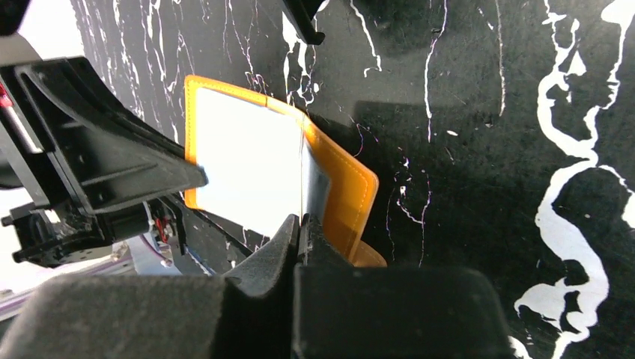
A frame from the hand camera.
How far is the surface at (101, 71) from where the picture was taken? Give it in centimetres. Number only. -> 50.6
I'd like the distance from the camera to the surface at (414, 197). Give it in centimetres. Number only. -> 15.0
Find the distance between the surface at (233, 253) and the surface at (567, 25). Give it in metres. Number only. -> 0.302
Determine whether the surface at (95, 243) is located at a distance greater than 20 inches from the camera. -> No
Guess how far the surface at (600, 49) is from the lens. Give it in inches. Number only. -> 3.6
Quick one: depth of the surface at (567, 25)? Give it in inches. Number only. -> 3.8
